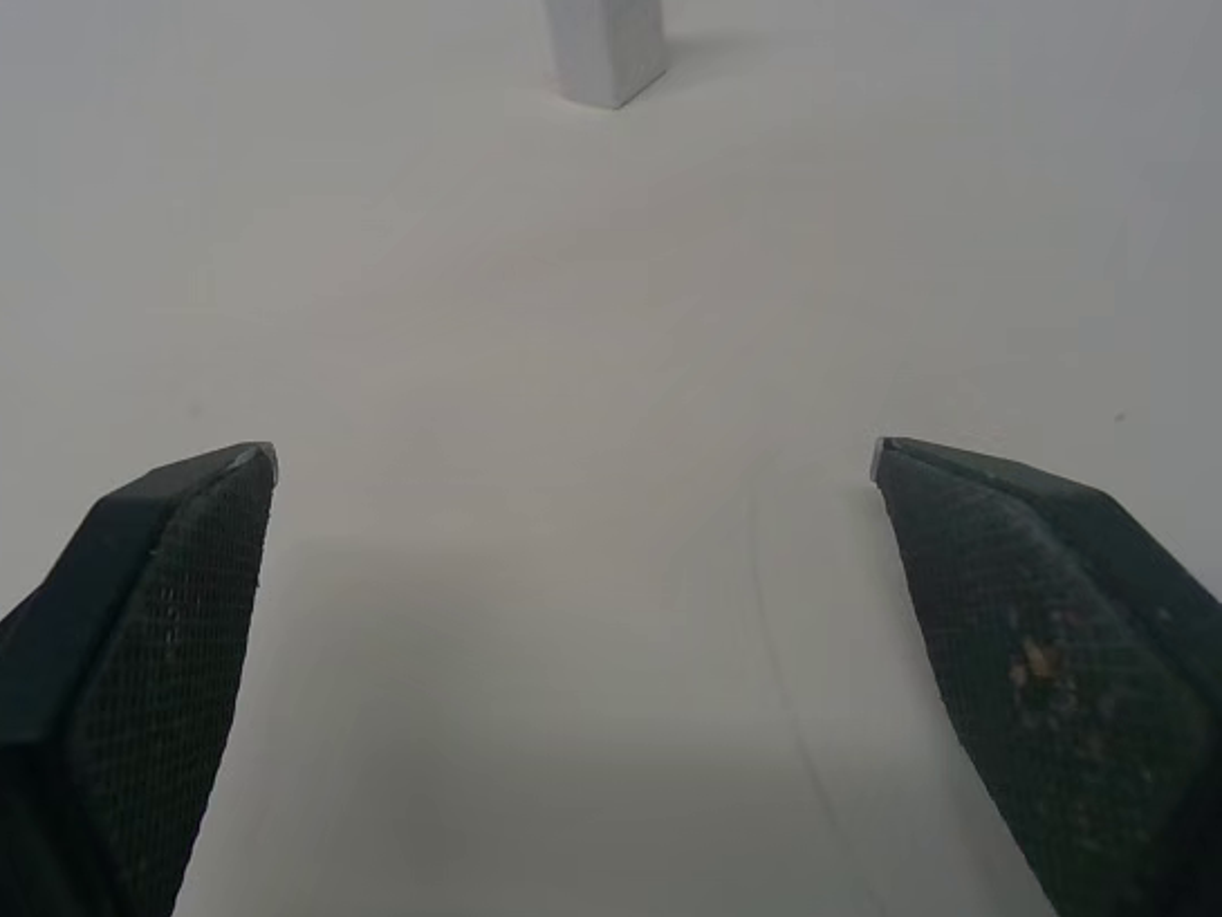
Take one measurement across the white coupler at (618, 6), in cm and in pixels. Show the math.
True span ≈ 2.6 cm
Edge pixels: (547, 13), (660, 2)
Apparent span = √((660 - 547)² + (13 - 2)²) = 114 px
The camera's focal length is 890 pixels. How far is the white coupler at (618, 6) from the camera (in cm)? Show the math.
Depth = focal length × true span / apparent span = 890 × 2.6 / 114 = 20.3 cm
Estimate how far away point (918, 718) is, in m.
0.098
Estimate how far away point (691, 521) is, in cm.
12.0
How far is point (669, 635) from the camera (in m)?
0.109
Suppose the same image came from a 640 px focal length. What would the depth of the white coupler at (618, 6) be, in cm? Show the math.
Depth = focal length × true span / apparent span = 640 × 2.6 / 114 = 14.6 cm
